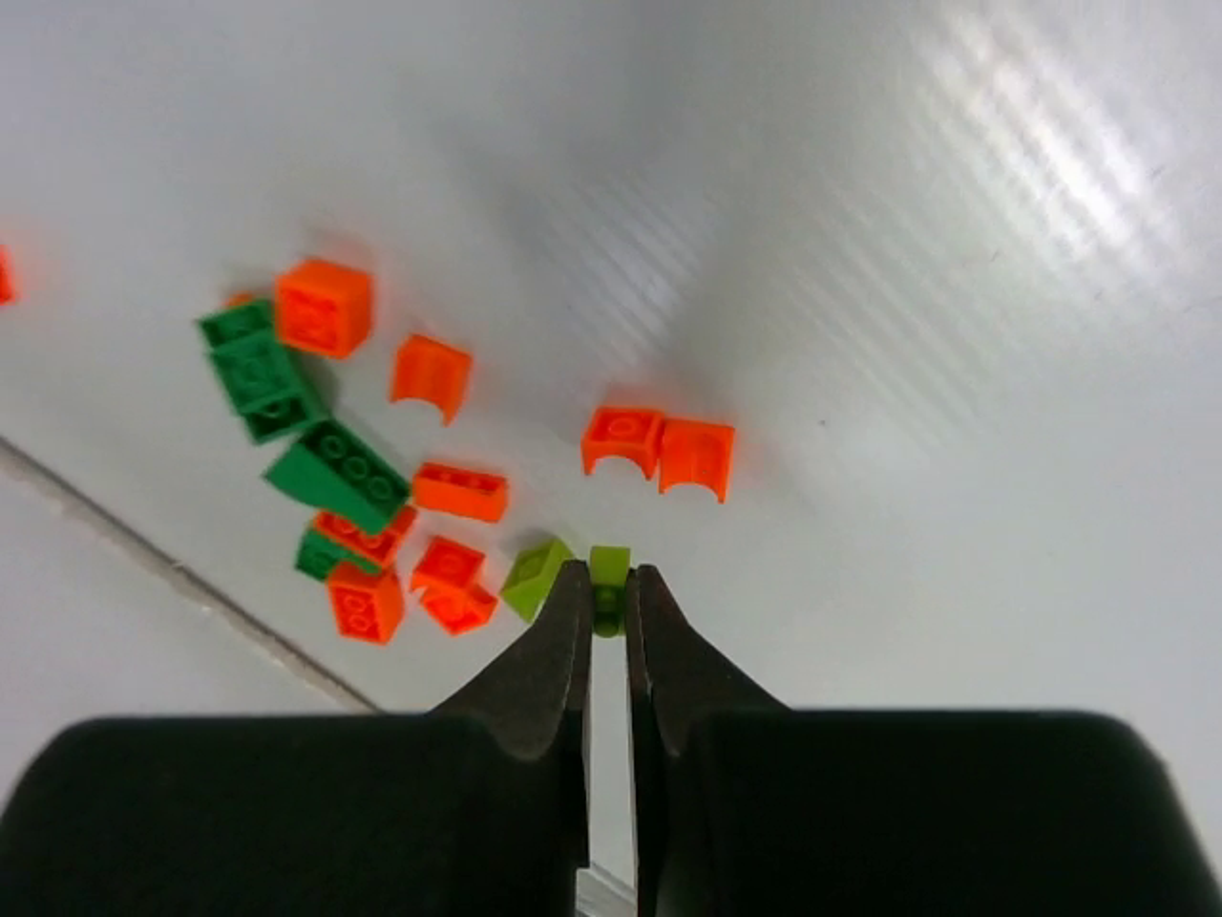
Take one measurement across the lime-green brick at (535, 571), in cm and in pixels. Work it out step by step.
Physical size ≈ 2.1 cm
Edges: (514, 607), (554, 540)
Apparent size = √((554 − 514)² + (607 − 540)²) = 78 px
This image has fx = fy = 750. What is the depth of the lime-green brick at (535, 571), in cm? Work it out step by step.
Distance from the camera = focal length × physical size / apparent size = 750 × 2.1 / 78 = 20.2 cm
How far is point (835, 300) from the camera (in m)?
0.149
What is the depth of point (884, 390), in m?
0.158
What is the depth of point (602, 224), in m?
0.152
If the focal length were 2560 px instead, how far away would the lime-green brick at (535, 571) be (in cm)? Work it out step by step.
Distance from the camera = focal length × physical size / apparent size = 2560 × 2.1 / 78 = 68.9 cm
